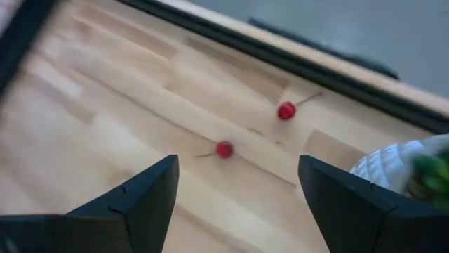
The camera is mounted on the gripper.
Input: In this photo, which way must the red cherry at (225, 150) travel vertically to reach the red berry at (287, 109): up or down?
Output: Up.
Input: From the red berry, is the gripper toward the right or left edge of the image?
Output: Left.
Input: Would the fingertips go beyond being level with the red cherry if the gripper moved 20 cm the way it points?
Output: Yes.
